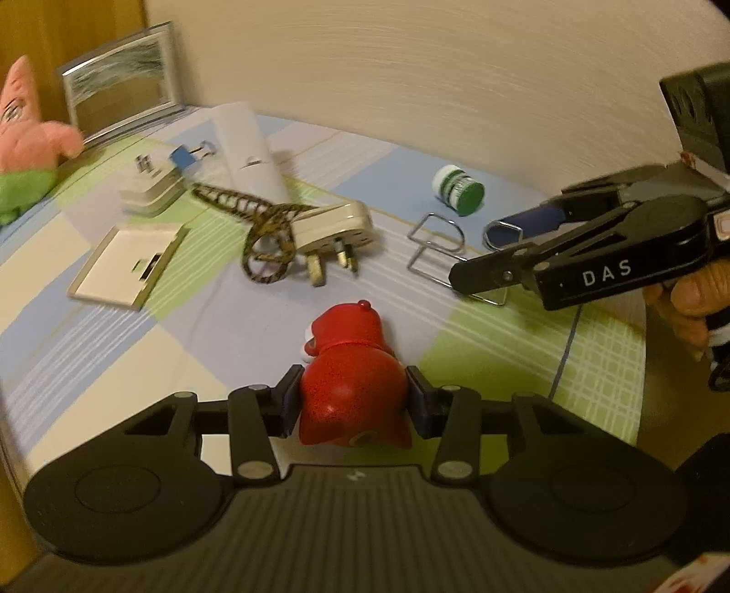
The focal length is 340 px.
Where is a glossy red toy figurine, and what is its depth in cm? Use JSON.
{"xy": [353, 386], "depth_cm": 11.7}
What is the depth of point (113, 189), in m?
0.315
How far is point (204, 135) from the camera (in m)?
0.384
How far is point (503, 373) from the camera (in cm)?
16.7
